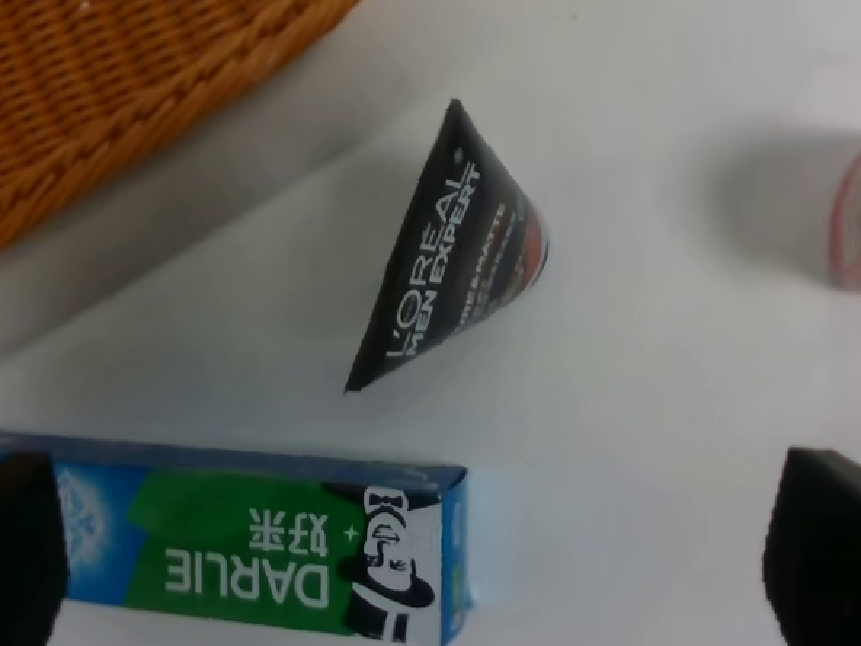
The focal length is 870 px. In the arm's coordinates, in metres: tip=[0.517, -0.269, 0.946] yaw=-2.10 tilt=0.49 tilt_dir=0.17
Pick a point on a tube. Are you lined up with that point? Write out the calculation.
Tube: at (454, 248)
Spot straight below the gripper: (594, 368)
Offset right in the picture ≈ -0.027 m
Offset up in the picture ≈ 0.042 m
Picture right, in the arm's axes = (cos(yaw), sin(yaw)) = (cos(-2.10), sin(-2.10)) = (-0.505, -0.863)
Picture up, in the arm's axes = (-sin(yaw), cos(yaw)) = (0.863, -0.505)
Move = offset right · picture right + offset up · picture up = -0.027 · (-0.505, -0.863) + 0.042 · (0.863, -0.505) = (0.050, 0.002) m
Target = tip + move = (0.517, -0.269) + (0.050, 0.002) = (0.567, -0.267) m
Length of the move = √(0.050² + 0.002²) = 0.050 m
Lined up (within 0.02 m)? 0.050 ≥ 0.02, so no
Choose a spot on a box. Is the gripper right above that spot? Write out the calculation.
Box: at (221, 552)
Spot straight below the gripper: (594, 368)
Offset right in the picture ≈ -0.134 m
Offset up in the picture ≈ -0.069 m
Picture right, in the arm's axes = (cos(yaw), sin(yaw)) = (cos(-2.10), sin(-2.10)) = (-0.505, -0.863)
Picture up, in the arm's axes = (-sin(yaw), cos(yaw)) = (0.863, -0.505)
Move = offset right · picture right + offset up · picture up = -0.134 · (-0.505, -0.863) + (-0.069) · (0.863, -0.505) = (0.008, 0.150) m
Target = tip + move = (0.517, -0.269) + (0.008, 0.150) = (0.525, -0.119) m
Length of the move = √(0.008² + 0.150²) = 0.150 m
Lined up (within 0.02 m)? 0.150 ≥ 0.02, so no
